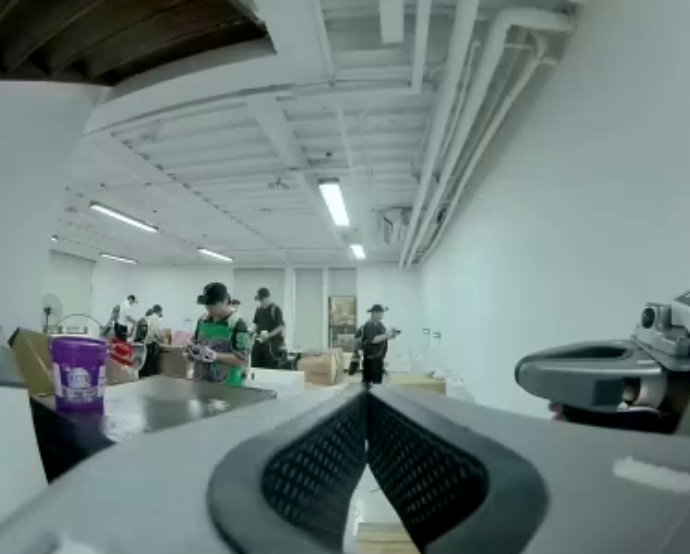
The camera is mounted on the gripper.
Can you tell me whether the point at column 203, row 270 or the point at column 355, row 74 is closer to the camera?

the point at column 355, row 74

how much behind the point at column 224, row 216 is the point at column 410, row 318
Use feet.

approx. 2.1 feet

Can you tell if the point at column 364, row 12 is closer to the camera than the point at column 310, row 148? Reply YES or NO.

YES

